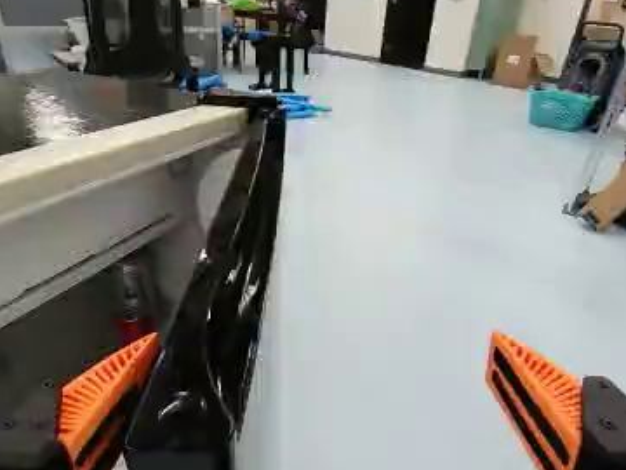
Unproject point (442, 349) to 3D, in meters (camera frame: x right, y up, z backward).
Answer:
(0.401, -0.353, -1.263)

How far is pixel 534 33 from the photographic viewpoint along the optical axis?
6639 mm

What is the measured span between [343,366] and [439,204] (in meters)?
1.373

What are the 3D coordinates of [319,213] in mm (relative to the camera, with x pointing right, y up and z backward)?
(32, 105, -2066)

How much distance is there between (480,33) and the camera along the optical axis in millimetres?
6579

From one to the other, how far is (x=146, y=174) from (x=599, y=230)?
236.7 centimetres

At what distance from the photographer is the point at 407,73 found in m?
6.693

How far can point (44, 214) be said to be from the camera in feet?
1.271

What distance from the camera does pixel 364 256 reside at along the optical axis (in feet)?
5.681

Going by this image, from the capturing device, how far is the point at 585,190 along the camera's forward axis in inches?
95.28

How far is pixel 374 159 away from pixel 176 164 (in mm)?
2468

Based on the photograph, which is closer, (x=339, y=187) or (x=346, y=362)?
(x=346, y=362)

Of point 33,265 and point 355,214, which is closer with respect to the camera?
point 33,265

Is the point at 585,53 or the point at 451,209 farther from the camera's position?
the point at 585,53

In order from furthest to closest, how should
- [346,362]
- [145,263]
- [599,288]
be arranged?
1. [599,288]
2. [346,362]
3. [145,263]

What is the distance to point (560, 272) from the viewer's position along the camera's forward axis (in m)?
1.755

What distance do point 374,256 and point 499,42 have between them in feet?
21.939

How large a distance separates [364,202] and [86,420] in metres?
2.137

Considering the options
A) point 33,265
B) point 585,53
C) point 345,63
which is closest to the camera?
point 33,265

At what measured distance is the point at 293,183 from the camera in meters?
2.393

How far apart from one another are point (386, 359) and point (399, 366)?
0.041 metres

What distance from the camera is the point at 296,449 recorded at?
938mm

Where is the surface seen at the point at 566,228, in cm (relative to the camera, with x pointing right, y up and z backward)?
(132.2, 3.0, -214.0)
